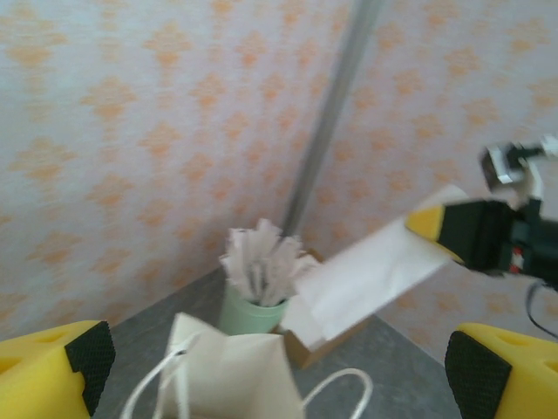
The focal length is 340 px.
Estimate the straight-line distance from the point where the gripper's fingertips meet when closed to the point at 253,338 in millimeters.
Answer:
269

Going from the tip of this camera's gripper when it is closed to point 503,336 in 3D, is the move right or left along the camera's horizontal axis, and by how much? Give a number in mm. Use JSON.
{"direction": "right", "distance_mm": 53}

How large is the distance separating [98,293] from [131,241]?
0.322 feet

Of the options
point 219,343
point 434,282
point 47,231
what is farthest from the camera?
point 434,282

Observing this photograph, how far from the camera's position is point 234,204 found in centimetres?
69.4

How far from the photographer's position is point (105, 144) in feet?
1.328

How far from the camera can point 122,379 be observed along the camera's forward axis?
0.532m

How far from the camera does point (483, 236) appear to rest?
310mm

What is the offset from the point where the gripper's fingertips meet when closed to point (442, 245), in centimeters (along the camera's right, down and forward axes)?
(15.7, -0.1, 22.7)

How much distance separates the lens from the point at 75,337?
0.260ft

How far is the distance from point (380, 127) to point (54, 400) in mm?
728

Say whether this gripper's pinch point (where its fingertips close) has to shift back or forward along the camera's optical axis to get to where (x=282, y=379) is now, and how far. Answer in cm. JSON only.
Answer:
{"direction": "forward", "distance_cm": 24.0}

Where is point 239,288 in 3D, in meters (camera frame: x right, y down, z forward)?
(-0.054, 0.118, 0.520)

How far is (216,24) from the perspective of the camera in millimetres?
432

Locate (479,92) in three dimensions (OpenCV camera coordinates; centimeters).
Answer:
(35.4, -20.3, 58.9)

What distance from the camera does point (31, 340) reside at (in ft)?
0.254

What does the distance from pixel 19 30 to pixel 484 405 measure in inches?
15.34

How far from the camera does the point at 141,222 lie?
1.705 feet

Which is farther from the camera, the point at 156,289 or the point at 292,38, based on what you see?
the point at 156,289

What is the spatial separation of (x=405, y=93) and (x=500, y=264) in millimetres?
471

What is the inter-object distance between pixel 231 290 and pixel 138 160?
24.1cm

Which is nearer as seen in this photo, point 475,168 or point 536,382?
point 536,382

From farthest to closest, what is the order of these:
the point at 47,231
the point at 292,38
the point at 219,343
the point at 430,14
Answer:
the point at 430,14
the point at 292,38
the point at 47,231
the point at 219,343

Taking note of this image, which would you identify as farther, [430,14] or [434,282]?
[434,282]

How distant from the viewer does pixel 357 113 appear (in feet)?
2.419

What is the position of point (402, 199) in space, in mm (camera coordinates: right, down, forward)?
(273, -23, 732)
